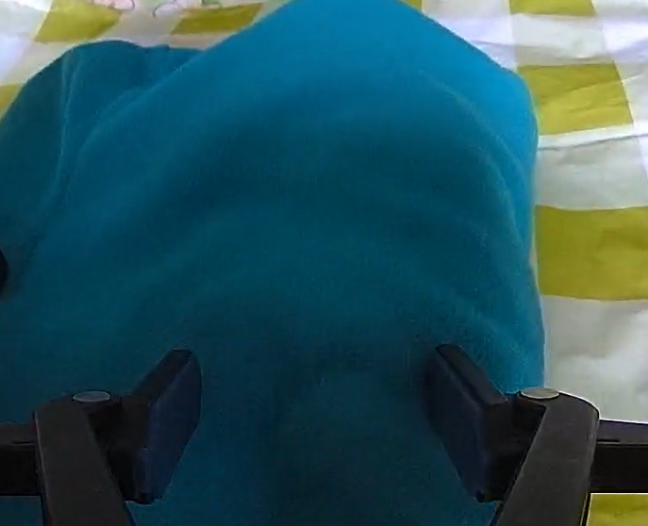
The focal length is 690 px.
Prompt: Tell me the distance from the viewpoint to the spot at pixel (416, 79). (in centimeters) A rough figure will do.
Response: 22 centimeters

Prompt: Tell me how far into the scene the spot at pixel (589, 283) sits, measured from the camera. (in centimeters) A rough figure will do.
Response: 25 centimeters

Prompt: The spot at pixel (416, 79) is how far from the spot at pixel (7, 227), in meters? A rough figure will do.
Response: 0.14 meters

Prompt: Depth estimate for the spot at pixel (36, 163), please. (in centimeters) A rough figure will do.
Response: 22 centimeters

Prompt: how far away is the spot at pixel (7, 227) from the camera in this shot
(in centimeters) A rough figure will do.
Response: 22 centimeters

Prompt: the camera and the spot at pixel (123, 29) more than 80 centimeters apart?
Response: No

